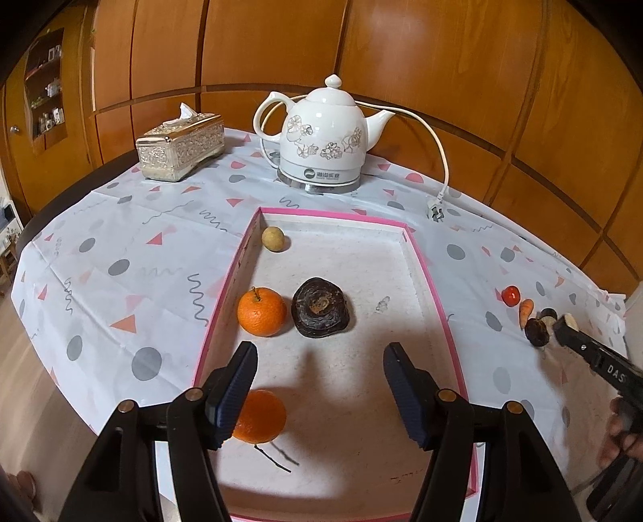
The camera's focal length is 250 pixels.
Please state how far the pink-rimmed tray at (347, 450) has to travel left/right, up/down and forward/back, in directions relative to the camera, to get to the white kettle at (324, 138).

left 1.1 cm; up 32.1 cm; forward 18.1 cm

On screen, must the orange at (262, 417) move down or up to reach the white kettle?

up

In the camera's frame, what displacement brings the dark fruit at (320, 312) to where the pink-rimmed tray at (347, 450) is? Give left/right, up/down and forward/back.

right 1.8 cm; down 9.0 cm; back 5.2 cm

